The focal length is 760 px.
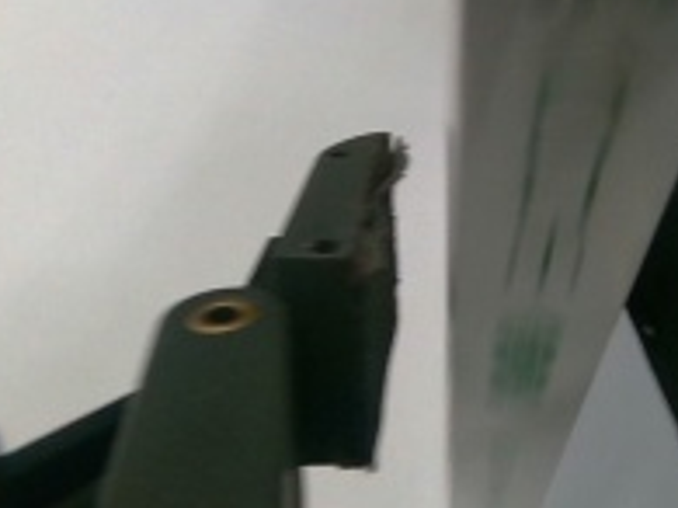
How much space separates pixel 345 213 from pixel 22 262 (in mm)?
237

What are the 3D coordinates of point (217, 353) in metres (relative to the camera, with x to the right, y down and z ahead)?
(-0.011, 0.009, 0.071)

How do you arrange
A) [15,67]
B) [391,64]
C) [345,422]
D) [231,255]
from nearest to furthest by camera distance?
[345,422]
[231,255]
[391,64]
[15,67]

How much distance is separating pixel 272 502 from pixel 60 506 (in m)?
0.026

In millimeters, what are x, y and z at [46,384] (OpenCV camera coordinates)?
(-93, 42, 267)

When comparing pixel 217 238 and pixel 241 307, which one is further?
pixel 217 238

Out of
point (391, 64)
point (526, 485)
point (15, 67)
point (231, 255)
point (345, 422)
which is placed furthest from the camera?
point (15, 67)

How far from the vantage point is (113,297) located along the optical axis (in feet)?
0.921

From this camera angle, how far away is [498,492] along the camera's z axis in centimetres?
13.8

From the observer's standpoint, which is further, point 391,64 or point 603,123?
point 391,64

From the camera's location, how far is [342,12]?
0.347m

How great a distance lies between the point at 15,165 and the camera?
0.325 m

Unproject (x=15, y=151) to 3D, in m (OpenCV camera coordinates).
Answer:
(-0.129, -0.042, 0.329)

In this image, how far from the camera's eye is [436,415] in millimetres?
236

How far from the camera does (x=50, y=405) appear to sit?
262 millimetres

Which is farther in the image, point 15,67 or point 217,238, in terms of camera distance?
point 15,67

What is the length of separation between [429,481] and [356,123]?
14.7cm

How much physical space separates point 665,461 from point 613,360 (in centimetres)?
3.5

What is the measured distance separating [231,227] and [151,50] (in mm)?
113

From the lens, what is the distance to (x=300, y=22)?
0.347 metres

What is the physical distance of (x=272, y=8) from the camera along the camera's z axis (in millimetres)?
355

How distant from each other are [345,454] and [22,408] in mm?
204

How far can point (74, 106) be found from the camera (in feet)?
1.113
